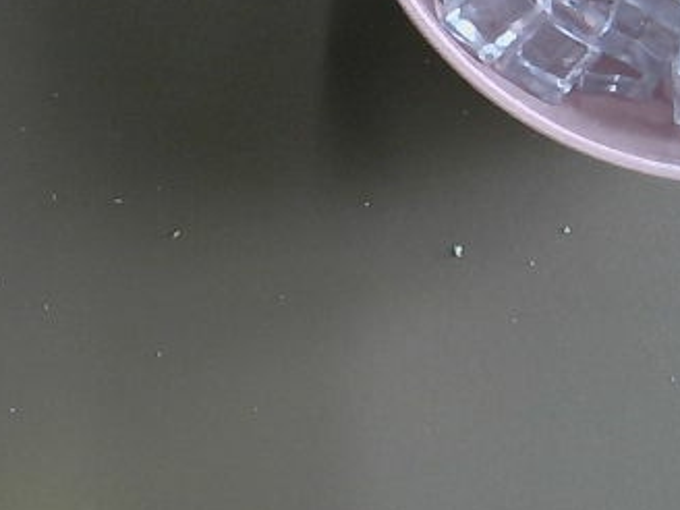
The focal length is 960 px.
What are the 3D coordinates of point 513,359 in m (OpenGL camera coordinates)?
(0.061, -0.037, -0.339)

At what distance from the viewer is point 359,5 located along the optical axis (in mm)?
329

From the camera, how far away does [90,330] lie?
350 mm

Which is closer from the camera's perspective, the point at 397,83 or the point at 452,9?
the point at 452,9

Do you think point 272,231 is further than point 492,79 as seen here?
Yes

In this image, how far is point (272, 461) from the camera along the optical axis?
1.148ft

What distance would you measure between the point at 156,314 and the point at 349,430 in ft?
0.265

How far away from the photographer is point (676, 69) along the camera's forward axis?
25.9cm

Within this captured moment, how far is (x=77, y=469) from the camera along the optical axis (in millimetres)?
356

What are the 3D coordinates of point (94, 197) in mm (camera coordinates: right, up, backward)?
(-88, 21, -344)

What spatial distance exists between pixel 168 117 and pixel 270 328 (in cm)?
8.4

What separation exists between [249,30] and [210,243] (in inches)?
3.03

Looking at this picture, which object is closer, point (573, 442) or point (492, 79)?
point (492, 79)

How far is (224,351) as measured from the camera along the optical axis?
0.347 m

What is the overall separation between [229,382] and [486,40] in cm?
15.8

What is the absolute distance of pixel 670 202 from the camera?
328 millimetres

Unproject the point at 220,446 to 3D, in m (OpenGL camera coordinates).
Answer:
(-0.043, -0.069, -0.351)

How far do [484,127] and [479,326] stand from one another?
0.070 m

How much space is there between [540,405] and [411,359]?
0.048 metres

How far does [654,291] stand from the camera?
0.332 metres

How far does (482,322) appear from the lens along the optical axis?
0.338m
